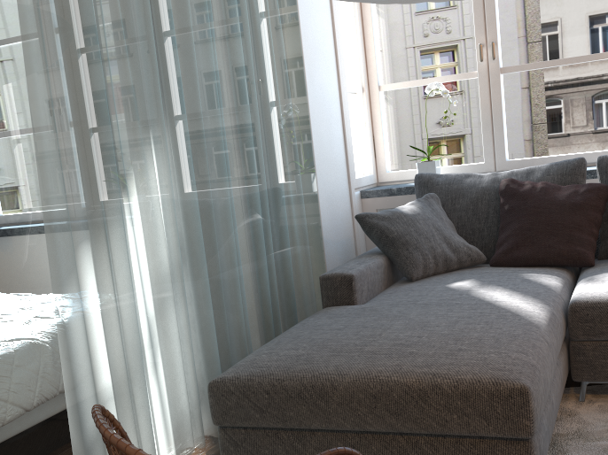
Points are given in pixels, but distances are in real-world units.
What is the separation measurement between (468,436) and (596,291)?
3.67 ft

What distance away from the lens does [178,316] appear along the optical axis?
260 centimetres

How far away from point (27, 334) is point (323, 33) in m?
2.55

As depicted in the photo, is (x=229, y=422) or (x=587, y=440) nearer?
(x=229, y=422)

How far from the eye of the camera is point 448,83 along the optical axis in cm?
6117

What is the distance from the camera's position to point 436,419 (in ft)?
6.85

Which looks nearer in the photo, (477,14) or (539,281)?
(539,281)

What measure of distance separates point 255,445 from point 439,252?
1.53m

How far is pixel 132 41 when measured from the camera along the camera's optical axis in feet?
8.14

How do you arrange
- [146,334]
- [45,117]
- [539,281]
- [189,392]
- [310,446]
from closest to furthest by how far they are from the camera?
[45,117] → [310,446] → [146,334] → [189,392] → [539,281]

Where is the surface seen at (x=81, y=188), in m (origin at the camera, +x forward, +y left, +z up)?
(2.19, 0.62, 0.11)

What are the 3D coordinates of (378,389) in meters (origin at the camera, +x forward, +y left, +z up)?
(2.15, -0.21, -0.45)

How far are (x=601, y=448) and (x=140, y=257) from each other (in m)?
1.59

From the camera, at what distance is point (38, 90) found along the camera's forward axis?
2.07 metres

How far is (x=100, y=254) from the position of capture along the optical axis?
2250 mm

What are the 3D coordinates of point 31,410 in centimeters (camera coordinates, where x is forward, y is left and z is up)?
(194, 69, -46)

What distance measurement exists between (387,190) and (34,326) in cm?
267

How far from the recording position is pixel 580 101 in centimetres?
5710

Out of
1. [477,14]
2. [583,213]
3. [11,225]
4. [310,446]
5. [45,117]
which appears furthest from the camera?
[477,14]

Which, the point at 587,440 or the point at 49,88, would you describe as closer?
the point at 49,88

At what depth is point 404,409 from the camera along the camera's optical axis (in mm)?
2116

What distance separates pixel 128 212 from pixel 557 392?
150cm

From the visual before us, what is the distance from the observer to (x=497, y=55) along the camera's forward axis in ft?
14.2
